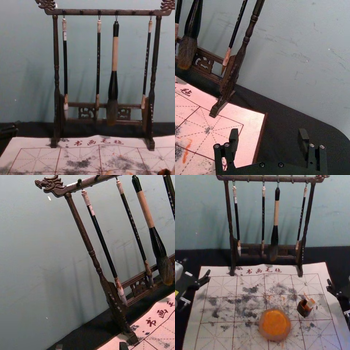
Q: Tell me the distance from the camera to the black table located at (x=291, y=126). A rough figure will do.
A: Somewhere near 38 cm.
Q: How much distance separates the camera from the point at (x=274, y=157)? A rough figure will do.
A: Its depth is about 27 cm.
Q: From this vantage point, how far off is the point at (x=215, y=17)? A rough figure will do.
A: I'd say 39 cm.
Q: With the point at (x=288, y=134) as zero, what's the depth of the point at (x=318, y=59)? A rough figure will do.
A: The point at (x=318, y=59) is farther by 6 cm.
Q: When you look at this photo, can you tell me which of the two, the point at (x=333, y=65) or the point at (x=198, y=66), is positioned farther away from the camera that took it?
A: The point at (x=333, y=65) sits farther back.
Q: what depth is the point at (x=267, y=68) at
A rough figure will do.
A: The camera is 42 cm from the point at (x=267, y=68).
